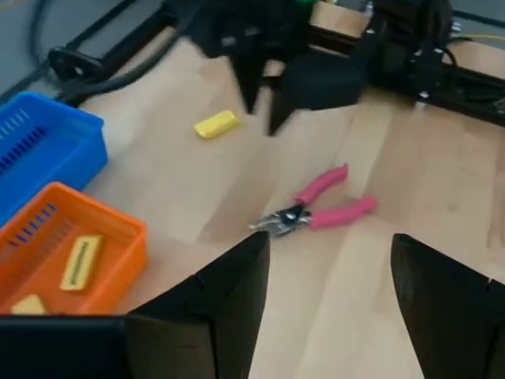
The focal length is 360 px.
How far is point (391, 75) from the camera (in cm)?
48.3
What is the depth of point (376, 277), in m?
0.351
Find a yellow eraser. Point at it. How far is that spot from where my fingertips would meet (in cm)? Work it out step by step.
Where the fingertips would meet: pixel (329, 247), depth ≈ 11.0 cm
Yellow eraser: pixel (85, 249), depth ≈ 34.2 cm
Forward = object depth - fingertip depth = 34.2 - 11.0 = 23.2 cm
Right of the fingertips ≈ -21.5 cm
Down from the fingertips ≈ 4.3 cm
Total distance = √(forward² + right² + down²) = √(23.2² + (-21.5)² + 4.3²) = 31.9 cm
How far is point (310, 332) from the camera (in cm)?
32.0
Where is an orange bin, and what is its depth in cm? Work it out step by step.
Pixel: (14, 269)
Opposite edges: (44, 189), (44, 305)
Apparent size = 305 - 189 = 116 px
True size ≈ 10.6 cm
Distance from the camera = focal length · true size / apparent size = 360 · 10.6 / 116 = 32.9 cm
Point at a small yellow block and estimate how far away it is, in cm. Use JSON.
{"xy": [26, 303], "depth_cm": 31.1}
